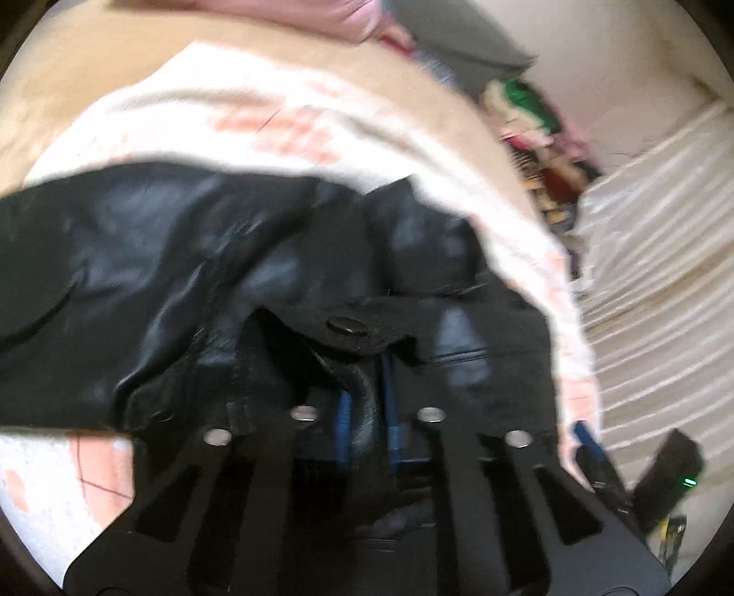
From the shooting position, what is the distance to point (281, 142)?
0.241 meters

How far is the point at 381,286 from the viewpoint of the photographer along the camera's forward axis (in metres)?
0.230

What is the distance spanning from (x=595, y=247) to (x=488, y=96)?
121.9 cm

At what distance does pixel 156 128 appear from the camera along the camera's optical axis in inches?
6.43

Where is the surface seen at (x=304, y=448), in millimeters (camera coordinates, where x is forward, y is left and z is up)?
(65, 17, -41)

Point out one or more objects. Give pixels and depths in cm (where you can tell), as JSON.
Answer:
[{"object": "pale curtain", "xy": [652, 256]}, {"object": "jacket", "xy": [229, 275], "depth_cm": 14.5}]

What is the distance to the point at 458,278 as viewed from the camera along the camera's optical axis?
11.35 inches

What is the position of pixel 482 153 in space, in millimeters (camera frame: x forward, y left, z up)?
(751, -357, 433)

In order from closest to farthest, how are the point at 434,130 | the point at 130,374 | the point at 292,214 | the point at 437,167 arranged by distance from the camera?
the point at 130,374 < the point at 292,214 < the point at 437,167 < the point at 434,130

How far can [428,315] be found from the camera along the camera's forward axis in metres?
0.227

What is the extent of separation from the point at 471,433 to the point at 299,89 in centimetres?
39.8

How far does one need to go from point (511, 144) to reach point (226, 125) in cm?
158.9

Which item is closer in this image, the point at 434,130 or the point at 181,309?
the point at 181,309

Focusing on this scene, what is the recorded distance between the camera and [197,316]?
0.125 m

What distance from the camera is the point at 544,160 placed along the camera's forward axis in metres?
1.314

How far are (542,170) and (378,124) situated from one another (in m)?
1.558

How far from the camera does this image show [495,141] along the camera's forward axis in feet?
3.555

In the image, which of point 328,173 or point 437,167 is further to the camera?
point 437,167
